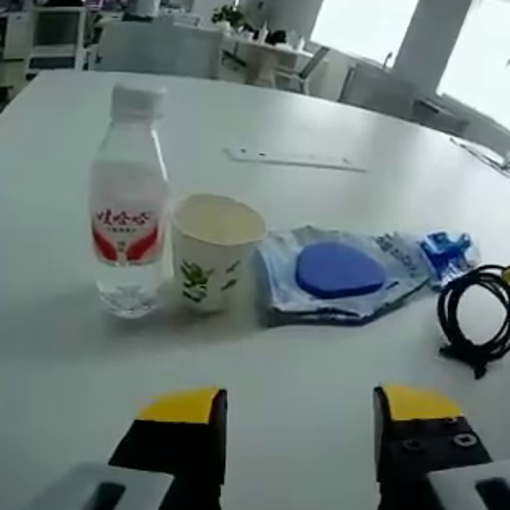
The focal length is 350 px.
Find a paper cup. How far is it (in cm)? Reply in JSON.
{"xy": [216, 229], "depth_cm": 27.3}
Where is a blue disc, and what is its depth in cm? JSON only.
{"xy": [332, 270], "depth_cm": 35.9}
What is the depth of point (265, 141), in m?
0.653
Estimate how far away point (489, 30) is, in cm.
232.6
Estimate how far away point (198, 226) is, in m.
0.271
